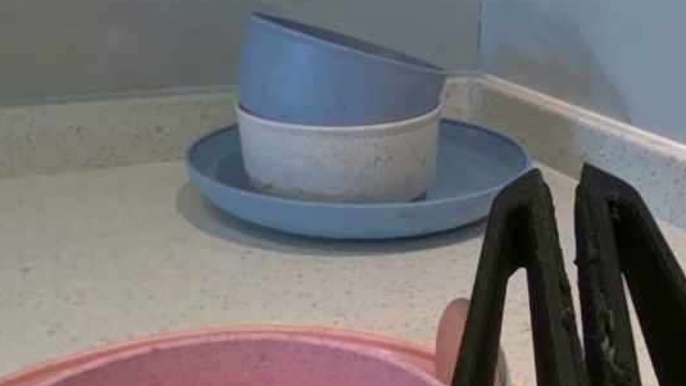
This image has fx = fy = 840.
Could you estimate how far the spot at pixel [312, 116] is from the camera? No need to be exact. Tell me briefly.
41cm or so.

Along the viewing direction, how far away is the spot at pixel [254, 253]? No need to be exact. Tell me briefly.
Depth: 41cm.

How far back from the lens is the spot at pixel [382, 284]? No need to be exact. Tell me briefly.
Maybe 37cm.

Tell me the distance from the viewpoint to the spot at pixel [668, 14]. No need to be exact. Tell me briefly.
Maybe 42cm.

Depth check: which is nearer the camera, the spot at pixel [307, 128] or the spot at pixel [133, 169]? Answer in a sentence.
The spot at pixel [307, 128] is in front.

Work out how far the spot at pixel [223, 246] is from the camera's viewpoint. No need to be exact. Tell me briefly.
Looks like 41cm.

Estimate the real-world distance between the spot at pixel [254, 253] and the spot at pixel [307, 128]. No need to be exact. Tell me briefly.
6cm

